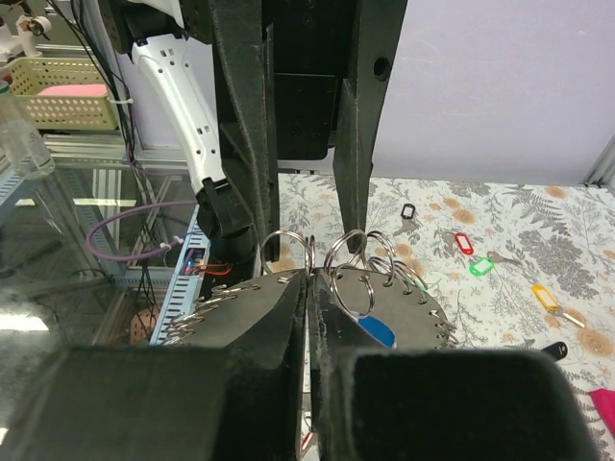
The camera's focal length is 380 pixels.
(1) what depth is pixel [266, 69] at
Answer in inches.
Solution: Roughly 6.0 inches from the viewpoint.
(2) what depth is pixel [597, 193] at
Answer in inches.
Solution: Roughly 30.6 inches from the viewpoint.
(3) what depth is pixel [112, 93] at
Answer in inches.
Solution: Roughly 27.6 inches from the viewpoint.
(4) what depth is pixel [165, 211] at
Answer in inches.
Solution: Roughly 26.3 inches from the viewpoint.
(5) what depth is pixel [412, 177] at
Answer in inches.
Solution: Roughly 33.9 inches from the viewpoint.
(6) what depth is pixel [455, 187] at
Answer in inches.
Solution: Roughly 30.0 inches from the viewpoint.
